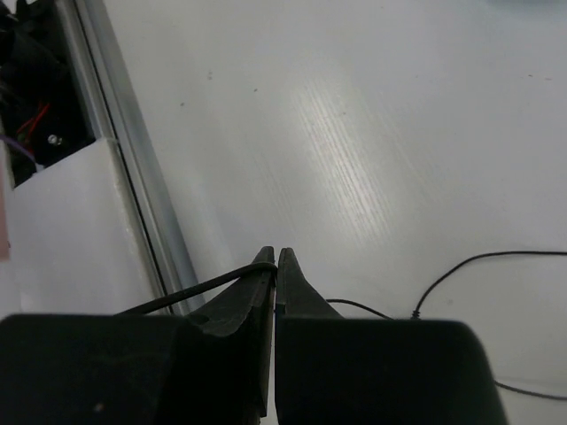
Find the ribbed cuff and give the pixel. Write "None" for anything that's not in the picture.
None
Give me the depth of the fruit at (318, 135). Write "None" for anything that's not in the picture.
None
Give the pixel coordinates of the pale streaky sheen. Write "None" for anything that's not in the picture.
(345, 150)
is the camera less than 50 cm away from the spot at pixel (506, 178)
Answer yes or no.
yes
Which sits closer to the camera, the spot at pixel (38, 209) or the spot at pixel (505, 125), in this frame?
Should be the spot at pixel (505, 125).
